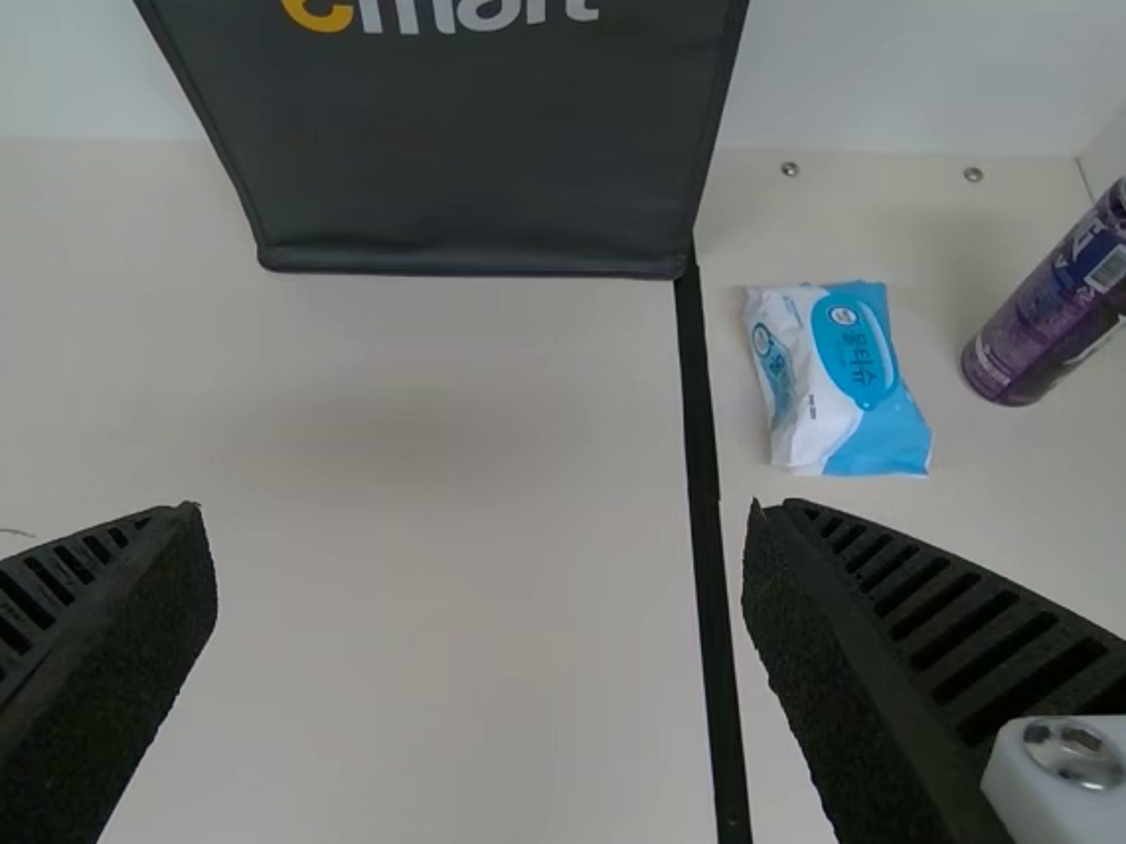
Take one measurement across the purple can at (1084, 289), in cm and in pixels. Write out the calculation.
Real size ≈ 5.3 cm
Opposite edges: (1048, 256), (1122, 324)
Apparent size = √((1122 - 1048)² + (324 - 256)²) = 100 px
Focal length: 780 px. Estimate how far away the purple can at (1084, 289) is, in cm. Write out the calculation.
Depth = focal length × real size / apparent size = 780 × 5.3 / 100 = 41.3 cm
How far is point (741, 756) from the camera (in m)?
0.409
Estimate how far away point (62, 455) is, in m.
0.478
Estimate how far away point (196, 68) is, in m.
0.404
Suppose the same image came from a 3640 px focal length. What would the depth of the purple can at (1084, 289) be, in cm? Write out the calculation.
Depth = focal length × real size / apparent size = 3640 × 5.3 / 100 = 192.9 cm
